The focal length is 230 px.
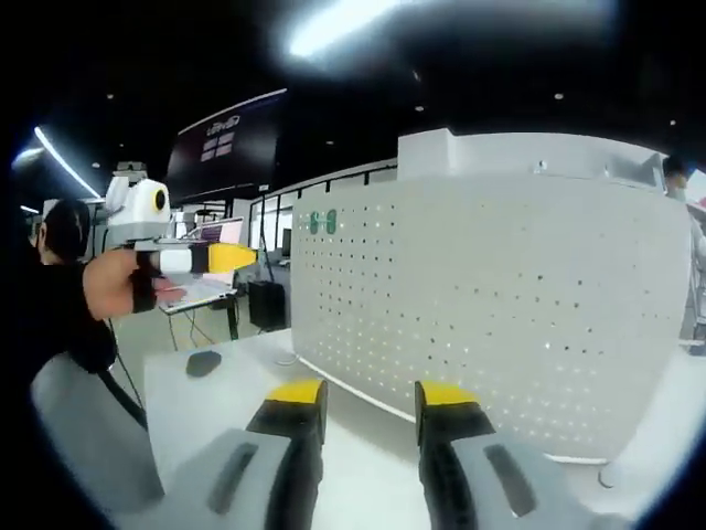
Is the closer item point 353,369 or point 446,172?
point 353,369

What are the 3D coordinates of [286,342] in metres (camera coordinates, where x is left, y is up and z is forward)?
(0.224, -0.199, 0.599)

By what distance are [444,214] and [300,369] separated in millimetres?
426

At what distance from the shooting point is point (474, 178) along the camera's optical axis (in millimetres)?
247

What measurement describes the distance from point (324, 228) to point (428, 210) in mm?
206

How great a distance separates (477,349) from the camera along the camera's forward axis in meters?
0.257

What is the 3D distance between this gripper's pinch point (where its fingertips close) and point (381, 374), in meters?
0.256

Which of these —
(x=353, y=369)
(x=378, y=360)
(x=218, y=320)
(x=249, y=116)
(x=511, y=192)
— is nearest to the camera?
(x=511, y=192)

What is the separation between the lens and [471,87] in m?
1.596

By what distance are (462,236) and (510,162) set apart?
8.602ft

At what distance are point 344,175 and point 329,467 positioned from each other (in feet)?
14.815

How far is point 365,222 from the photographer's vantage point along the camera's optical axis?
1.180 ft

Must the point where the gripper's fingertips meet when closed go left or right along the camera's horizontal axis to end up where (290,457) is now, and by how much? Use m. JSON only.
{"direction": "left", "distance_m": 0.035}

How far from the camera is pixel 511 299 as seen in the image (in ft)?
0.753

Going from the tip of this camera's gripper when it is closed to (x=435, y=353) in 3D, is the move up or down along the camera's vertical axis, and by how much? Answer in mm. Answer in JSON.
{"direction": "down", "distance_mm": 58}

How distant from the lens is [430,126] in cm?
243.5

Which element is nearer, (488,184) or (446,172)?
(488,184)

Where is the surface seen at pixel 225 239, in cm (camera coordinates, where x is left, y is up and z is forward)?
(49.1, 11.1, 69.7)

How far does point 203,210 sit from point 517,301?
5892 millimetres

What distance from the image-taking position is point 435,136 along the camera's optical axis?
250.7 centimetres

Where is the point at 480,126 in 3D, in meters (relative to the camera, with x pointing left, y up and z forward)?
(-1.336, 1.709, 2.134)

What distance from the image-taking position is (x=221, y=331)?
2.365m

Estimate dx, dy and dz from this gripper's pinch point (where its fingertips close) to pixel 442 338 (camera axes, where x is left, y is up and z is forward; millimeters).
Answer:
(-88, -33, 160)

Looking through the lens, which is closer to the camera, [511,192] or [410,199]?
[511,192]

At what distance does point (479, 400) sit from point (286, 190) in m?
5.543

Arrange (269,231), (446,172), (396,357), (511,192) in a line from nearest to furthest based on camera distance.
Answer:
(511,192), (396,357), (446,172), (269,231)

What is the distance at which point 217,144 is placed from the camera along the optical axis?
58.1cm
